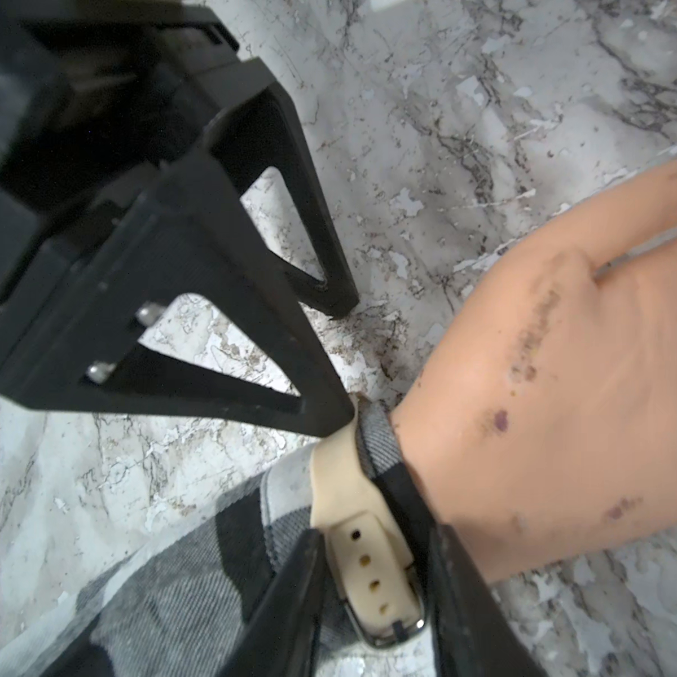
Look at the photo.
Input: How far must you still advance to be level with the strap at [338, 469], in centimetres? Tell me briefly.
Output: About 1.1 cm.
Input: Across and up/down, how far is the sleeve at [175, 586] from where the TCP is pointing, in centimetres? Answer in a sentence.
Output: Shift it 5.2 cm left and 1.4 cm down.
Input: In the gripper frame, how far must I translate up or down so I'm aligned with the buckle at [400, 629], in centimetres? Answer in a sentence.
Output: Moving 1.2 cm down aligns it.
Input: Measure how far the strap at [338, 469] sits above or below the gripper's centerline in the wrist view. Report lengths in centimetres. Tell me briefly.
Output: Target offset 1.5 cm up.
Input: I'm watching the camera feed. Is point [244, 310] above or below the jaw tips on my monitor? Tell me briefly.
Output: Point [244, 310] appears above the jaw tips in the picture.
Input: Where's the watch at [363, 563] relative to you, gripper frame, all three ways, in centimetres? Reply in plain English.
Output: 0.1 cm left, 0.0 cm down and 0.3 cm back to reach the watch at [363, 563].
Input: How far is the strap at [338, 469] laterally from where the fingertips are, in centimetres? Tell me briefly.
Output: Looks like 0.8 cm left.
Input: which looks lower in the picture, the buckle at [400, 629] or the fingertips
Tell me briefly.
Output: The buckle at [400, 629] is lower in the picture.
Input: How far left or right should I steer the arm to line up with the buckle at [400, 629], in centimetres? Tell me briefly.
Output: Should be 0.8 cm right.
